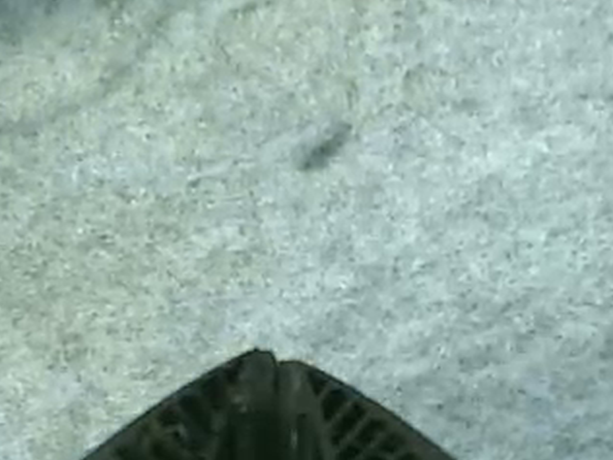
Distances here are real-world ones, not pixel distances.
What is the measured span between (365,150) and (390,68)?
0.060 feet

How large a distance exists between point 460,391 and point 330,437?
65mm

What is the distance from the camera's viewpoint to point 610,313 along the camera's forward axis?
167mm

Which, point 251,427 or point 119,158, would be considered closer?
point 251,427

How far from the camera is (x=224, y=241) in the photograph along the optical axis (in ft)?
0.604

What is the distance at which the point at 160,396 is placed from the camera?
18.2cm

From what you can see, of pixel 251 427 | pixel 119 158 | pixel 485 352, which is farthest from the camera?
pixel 119 158

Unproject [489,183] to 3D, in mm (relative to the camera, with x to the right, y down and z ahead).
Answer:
(37, -9, 175)

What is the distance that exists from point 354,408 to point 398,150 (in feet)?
0.250

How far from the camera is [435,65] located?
18.1 cm

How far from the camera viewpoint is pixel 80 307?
0.618 ft

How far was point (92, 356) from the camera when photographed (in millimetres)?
186

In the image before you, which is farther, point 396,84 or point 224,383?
point 396,84

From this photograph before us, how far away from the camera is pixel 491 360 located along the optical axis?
170mm

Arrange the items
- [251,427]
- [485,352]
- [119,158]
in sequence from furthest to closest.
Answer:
[119,158]
[485,352]
[251,427]

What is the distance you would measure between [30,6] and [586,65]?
124 millimetres

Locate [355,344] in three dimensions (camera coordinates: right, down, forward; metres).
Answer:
(0.010, 0.023, 0.175)

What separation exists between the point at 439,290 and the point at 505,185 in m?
0.025

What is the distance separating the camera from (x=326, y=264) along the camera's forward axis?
0.179 metres

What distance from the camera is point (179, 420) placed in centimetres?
11.1

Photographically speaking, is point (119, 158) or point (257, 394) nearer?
point (257, 394)

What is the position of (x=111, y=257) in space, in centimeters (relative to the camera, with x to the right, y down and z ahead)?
(-4.2, 0.6, 18.9)

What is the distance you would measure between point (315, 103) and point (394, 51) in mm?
20
